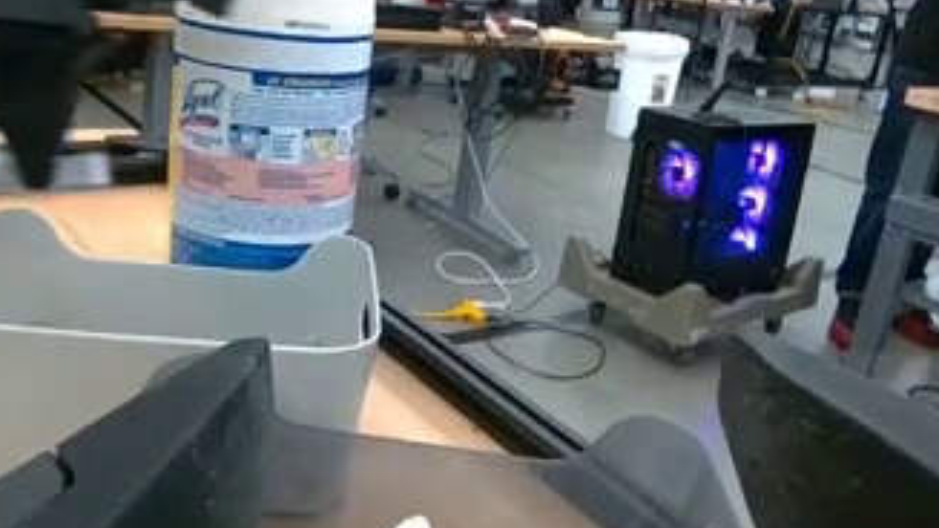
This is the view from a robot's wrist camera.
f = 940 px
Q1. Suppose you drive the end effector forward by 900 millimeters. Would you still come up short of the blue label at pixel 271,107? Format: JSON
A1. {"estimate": false}

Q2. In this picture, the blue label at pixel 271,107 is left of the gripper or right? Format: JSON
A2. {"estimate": "left"}

